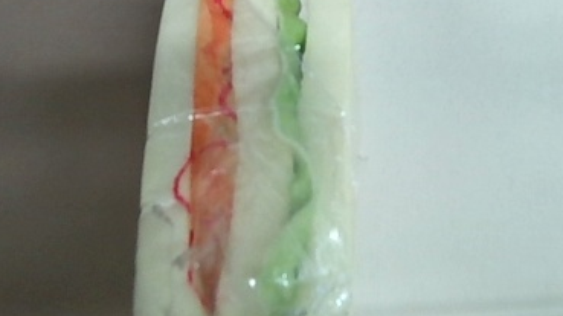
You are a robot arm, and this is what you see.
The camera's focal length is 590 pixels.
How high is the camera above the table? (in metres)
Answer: 0.286 m
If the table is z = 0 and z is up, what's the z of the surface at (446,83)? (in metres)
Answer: 0.000 m
